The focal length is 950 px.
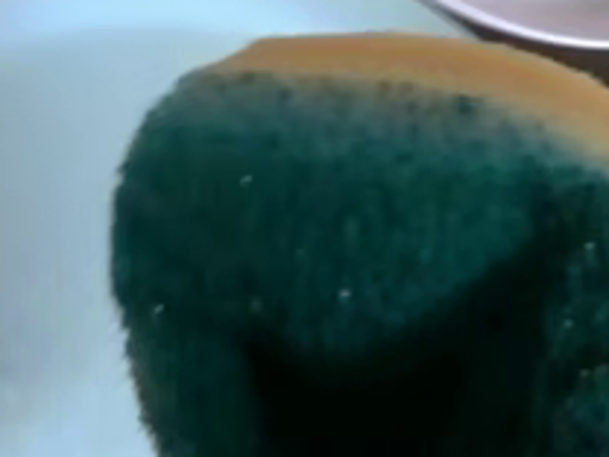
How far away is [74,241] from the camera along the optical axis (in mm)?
198

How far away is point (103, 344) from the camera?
19.9 cm

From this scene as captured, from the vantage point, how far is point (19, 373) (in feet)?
0.65

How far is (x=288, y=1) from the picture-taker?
192 mm

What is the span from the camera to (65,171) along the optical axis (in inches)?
7.78
